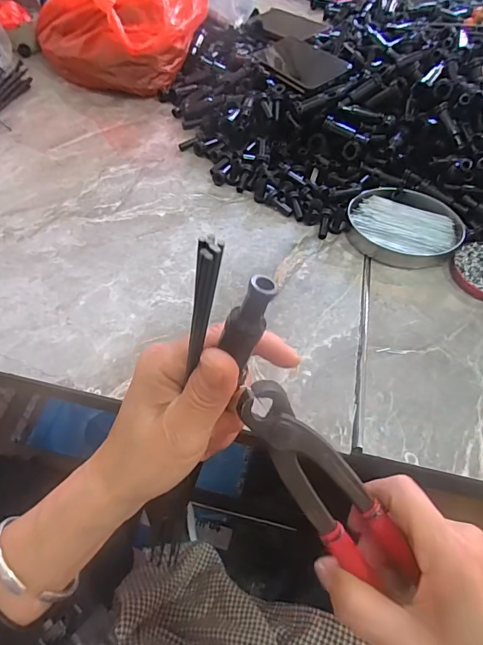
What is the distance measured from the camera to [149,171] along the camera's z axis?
54.2cm

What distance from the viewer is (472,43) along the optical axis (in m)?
0.567

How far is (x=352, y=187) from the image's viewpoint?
0.505 meters

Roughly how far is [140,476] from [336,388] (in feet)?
0.760

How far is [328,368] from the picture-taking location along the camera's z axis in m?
0.403

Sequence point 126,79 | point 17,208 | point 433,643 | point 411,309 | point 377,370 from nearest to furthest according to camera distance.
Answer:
point 433,643 < point 377,370 < point 411,309 < point 17,208 < point 126,79

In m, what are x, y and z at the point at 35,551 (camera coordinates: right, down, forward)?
(-0.111, 0.123, 0.219)

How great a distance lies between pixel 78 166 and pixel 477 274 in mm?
514

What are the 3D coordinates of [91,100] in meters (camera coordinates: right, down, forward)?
(-0.229, -0.337, 0.620)

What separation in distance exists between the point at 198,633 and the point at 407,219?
0.552m

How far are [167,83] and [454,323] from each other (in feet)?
1.783

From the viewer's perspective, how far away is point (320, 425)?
37.0cm

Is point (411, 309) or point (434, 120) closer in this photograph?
point (411, 309)

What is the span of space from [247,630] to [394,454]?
0.278 metres

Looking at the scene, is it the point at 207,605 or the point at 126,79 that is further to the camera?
the point at 126,79

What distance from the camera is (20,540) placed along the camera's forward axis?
0.737ft

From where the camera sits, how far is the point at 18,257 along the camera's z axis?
450 millimetres

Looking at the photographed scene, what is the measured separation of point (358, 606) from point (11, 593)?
0.187 metres

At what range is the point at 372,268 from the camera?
47.8 cm

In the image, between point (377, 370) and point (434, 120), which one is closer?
point (377, 370)

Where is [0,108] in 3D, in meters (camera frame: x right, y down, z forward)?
(-0.347, -0.307, 0.586)

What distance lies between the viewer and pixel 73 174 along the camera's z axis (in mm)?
526

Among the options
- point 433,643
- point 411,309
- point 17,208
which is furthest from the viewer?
point 17,208
